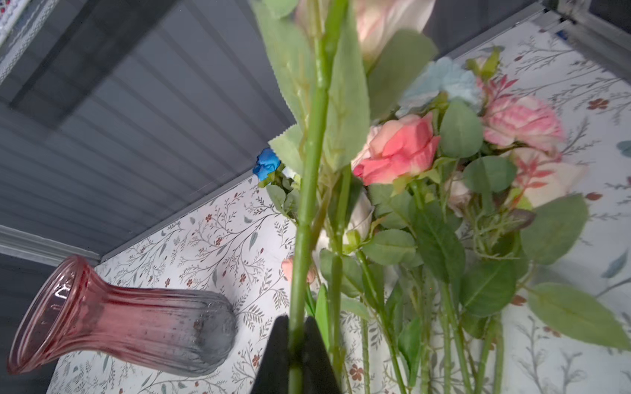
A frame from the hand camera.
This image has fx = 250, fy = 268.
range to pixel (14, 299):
58.6 centimeters.
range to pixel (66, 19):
29.2 centimeters.
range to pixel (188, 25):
32.3 centimeters.
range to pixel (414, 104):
24.9 centimeters.
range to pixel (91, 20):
29.9 centimeters.
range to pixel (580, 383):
20.3 centimeters.
